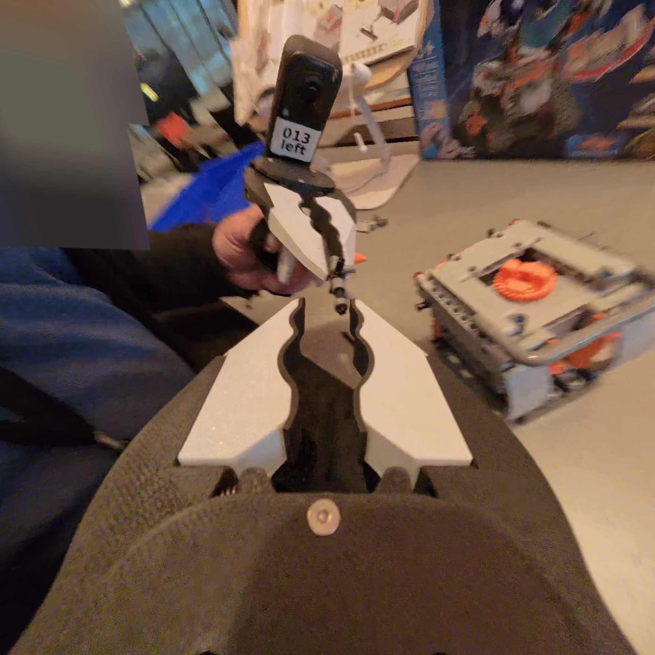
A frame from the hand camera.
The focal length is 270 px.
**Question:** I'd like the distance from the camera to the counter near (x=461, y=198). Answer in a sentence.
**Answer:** It's about 39.9 cm away.

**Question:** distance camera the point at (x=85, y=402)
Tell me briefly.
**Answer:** About 19.0 cm from the camera.

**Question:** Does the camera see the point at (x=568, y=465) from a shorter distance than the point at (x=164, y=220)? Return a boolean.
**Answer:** True

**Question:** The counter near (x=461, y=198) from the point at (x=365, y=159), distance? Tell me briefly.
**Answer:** Best guess: 29.4 cm.

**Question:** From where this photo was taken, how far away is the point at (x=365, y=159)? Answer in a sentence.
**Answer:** That's 60.2 cm.

